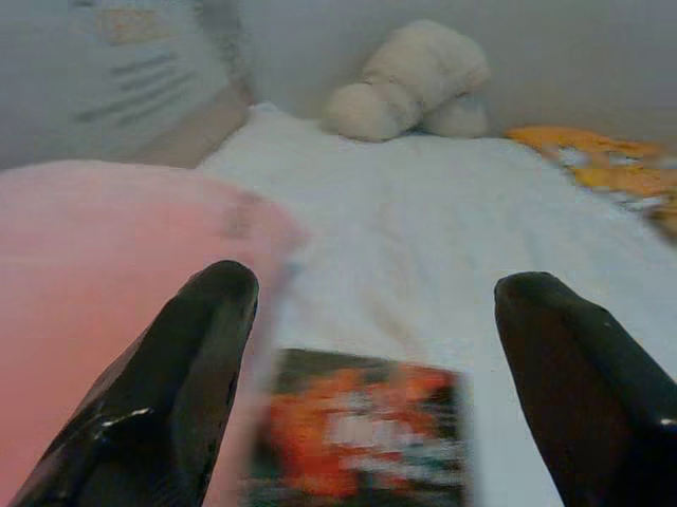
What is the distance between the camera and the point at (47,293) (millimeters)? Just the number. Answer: 212
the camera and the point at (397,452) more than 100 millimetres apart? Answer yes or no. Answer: yes
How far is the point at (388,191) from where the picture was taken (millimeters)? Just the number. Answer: 732
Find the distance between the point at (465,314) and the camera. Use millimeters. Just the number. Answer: 447
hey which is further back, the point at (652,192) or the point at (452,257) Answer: point at (652,192)
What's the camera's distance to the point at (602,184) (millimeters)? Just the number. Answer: 907
